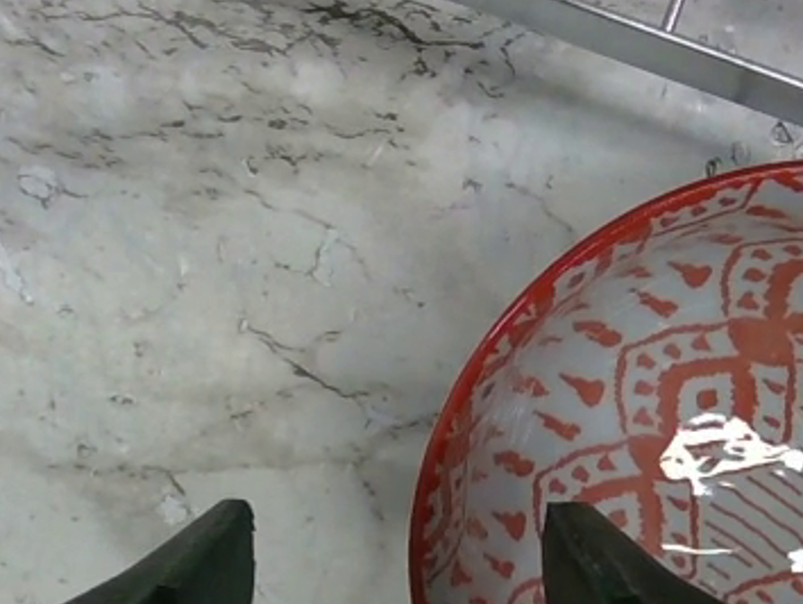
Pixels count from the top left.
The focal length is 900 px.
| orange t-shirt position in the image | Not found. |
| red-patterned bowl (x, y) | <799, 475> |
